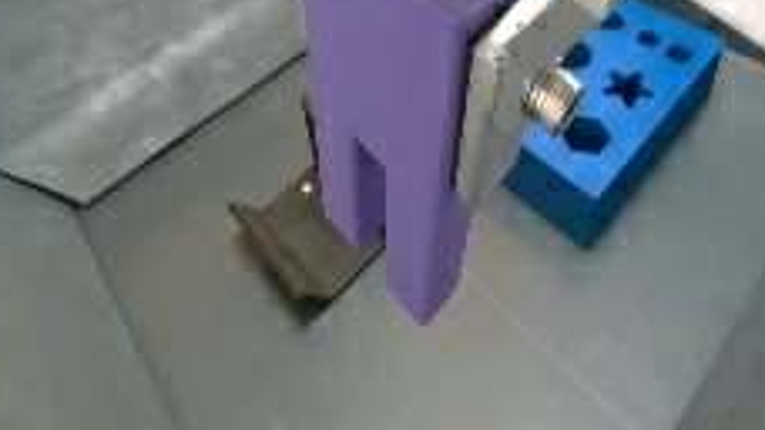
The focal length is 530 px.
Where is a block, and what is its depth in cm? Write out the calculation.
Position in the image: (645, 72)
Edge pixels: (536, 206), (681, 21)
Size in the image = sqrt((681 - 536)^2 + (206 - 21)^2) = 235 px
Physical size: about 23.3 cm
Distance from the camera = focal length * physical size / size in the image = 530 * 23.3 / 235 = 52.5 cm
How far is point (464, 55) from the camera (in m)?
0.110
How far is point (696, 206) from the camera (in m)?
0.480
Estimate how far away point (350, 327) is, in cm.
45.5
